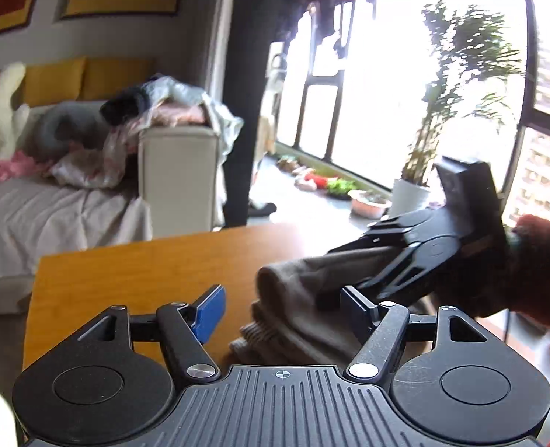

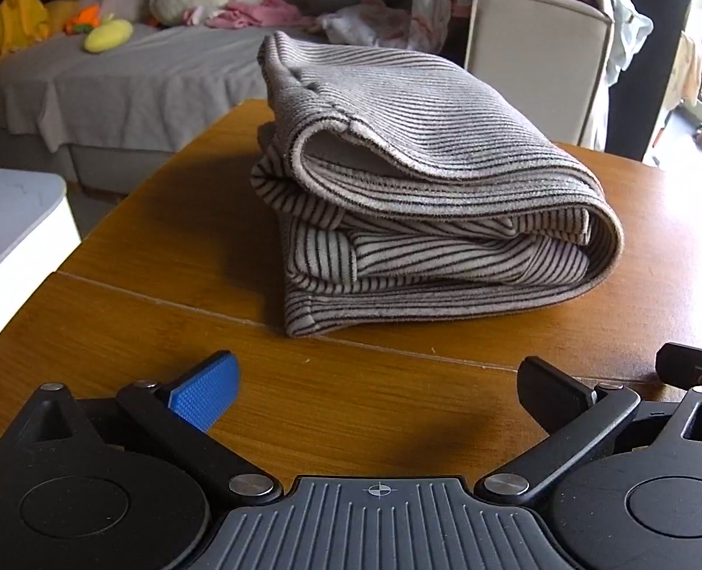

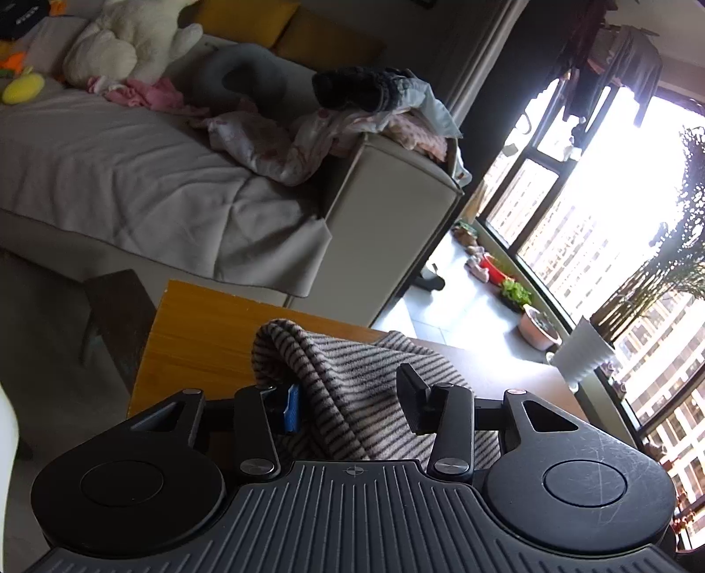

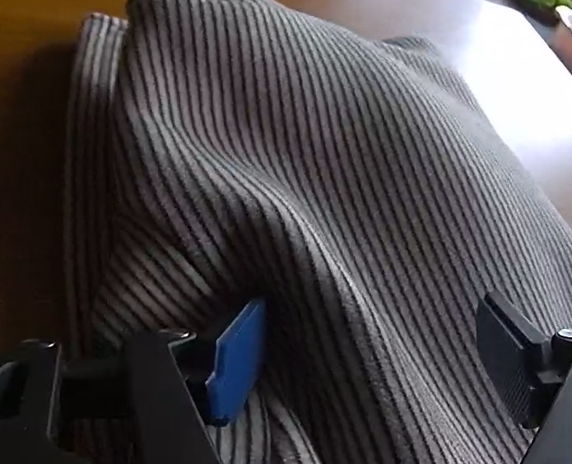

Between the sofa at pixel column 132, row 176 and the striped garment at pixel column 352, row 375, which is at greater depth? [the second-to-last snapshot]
The sofa.
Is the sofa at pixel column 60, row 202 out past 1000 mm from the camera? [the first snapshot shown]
Nope.
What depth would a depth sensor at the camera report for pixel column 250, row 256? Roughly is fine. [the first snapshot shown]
422 mm.
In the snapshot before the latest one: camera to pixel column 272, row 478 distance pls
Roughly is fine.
61 mm.
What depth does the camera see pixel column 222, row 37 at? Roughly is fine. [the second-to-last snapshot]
886 mm.
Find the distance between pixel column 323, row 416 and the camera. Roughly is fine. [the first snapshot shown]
45 mm.
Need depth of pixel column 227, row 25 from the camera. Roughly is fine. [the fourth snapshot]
187 mm.
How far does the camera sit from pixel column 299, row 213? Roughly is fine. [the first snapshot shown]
2073 mm.
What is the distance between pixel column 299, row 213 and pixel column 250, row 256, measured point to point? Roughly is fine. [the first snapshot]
1670 mm.
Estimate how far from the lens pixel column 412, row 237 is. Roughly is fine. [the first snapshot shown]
236 mm.
